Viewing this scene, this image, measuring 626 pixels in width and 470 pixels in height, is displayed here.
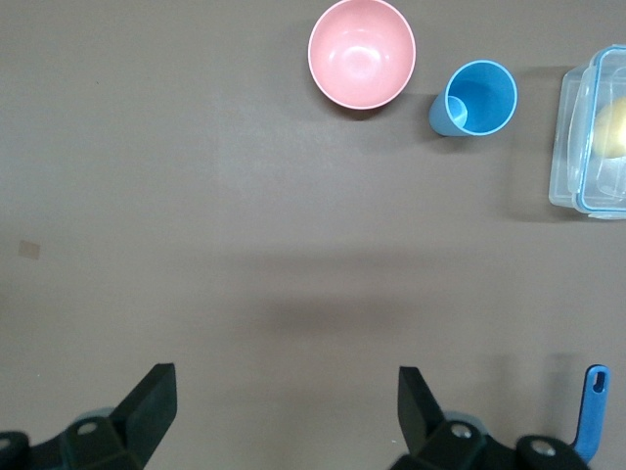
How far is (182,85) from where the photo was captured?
1.711 feet

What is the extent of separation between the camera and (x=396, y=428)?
586 mm

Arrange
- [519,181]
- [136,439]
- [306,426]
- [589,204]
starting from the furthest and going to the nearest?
[306,426], [519,181], [589,204], [136,439]

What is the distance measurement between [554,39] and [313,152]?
0.37 metres

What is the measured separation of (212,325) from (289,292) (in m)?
0.12

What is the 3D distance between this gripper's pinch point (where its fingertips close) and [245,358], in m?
0.43

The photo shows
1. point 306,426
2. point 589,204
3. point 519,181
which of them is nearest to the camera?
point 589,204

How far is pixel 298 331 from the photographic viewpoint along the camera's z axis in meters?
0.57

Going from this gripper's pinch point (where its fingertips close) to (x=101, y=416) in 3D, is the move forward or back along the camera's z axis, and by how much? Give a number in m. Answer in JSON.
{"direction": "back", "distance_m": 0.054}

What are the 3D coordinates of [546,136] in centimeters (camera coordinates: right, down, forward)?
(32.9, -14.3, 53.5)

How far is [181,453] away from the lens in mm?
588

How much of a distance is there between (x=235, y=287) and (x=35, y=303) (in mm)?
298

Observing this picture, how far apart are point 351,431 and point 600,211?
46.6 centimetres

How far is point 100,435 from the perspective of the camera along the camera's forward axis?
10.3 centimetres

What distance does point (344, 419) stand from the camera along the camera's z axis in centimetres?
58.4

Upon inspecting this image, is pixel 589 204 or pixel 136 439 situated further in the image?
pixel 589 204

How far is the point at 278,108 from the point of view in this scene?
20.73 inches

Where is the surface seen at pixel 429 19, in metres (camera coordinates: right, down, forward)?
(0.157, -0.298, 0.514)

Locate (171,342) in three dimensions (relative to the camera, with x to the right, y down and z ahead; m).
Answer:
(-0.216, 0.158, 0.566)

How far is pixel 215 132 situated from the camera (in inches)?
20.85

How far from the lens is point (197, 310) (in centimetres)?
56.0

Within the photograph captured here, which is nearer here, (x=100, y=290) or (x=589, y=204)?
(x=589, y=204)

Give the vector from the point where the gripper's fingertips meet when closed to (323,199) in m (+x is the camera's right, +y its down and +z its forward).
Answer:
(0.022, -0.113, 0.379)

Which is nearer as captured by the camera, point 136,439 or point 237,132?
point 136,439

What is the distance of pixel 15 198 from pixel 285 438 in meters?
0.53

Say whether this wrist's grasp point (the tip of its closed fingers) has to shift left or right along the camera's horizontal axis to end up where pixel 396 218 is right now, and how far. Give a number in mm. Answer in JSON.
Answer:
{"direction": "right", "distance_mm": 128}

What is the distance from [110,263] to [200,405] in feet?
0.83
